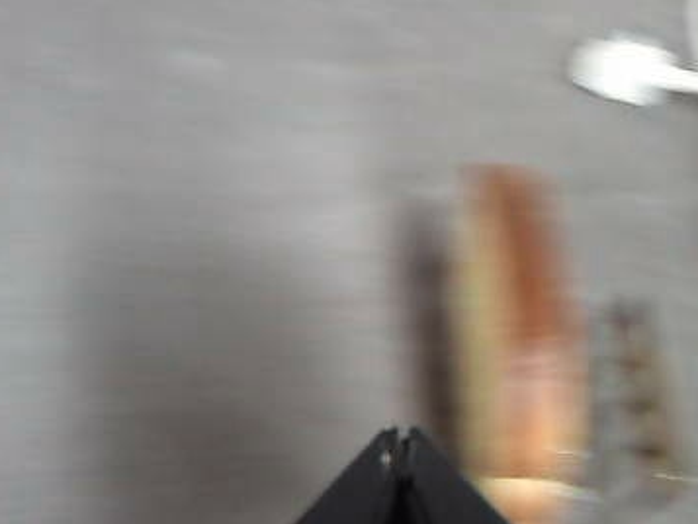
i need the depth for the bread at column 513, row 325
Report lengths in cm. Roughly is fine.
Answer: 24cm.
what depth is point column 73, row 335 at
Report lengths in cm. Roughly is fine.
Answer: 37cm.
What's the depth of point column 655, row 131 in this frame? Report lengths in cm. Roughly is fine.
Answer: 49cm.
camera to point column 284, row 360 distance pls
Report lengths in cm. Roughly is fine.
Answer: 37cm.
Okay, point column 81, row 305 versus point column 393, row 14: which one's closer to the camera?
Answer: Point column 81, row 305.
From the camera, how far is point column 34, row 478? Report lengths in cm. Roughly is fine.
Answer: 33cm.
